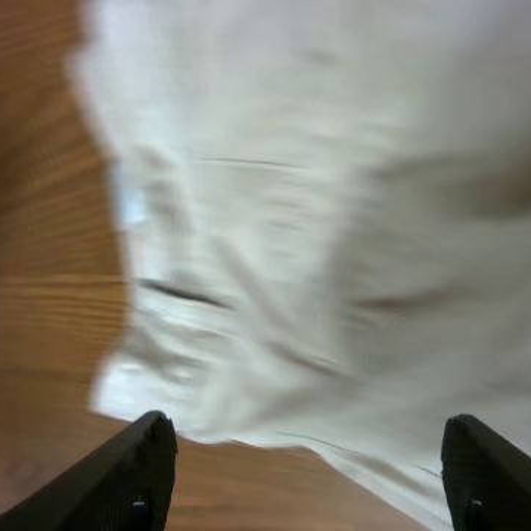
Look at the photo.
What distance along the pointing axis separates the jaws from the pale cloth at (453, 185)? That'd be 13.9 cm.
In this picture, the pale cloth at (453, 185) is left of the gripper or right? The pale cloth at (453, 185)? right.
